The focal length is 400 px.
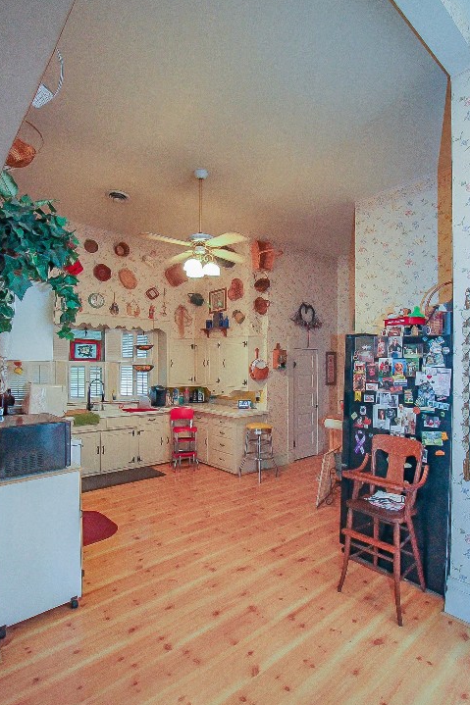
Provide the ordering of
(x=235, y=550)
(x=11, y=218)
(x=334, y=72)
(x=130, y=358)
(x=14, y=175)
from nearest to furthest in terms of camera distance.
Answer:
(x=11, y=218), (x=334, y=72), (x=235, y=550), (x=14, y=175), (x=130, y=358)

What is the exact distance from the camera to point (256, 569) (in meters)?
2.91

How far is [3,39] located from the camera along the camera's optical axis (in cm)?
136

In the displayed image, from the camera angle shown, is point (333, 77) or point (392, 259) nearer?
point (333, 77)

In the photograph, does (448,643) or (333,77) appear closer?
(448,643)

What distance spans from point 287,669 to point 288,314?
4.68 m

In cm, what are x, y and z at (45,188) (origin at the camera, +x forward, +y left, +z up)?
(416, 195, 169)

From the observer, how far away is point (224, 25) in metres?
2.19

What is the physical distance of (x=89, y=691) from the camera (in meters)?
1.82

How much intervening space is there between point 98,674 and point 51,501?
36.3 inches

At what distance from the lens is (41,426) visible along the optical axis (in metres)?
2.38

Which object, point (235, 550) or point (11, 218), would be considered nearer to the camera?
point (11, 218)

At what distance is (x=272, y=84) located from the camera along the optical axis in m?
2.63

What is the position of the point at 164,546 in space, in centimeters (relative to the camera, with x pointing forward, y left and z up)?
(327, 58, -160)

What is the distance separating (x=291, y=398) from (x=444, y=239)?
3.17m

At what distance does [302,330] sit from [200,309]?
1688 millimetres

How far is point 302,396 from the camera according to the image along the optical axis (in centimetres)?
625

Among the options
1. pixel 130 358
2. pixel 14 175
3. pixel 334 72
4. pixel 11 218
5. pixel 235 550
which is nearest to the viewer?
pixel 11 218

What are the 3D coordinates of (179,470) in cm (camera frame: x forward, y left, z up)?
(553, 77, -164)

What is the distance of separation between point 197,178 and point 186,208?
0.78 m

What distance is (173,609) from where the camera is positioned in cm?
244

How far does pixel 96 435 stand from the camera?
16.8 ft

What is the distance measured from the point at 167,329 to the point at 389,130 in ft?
13.4
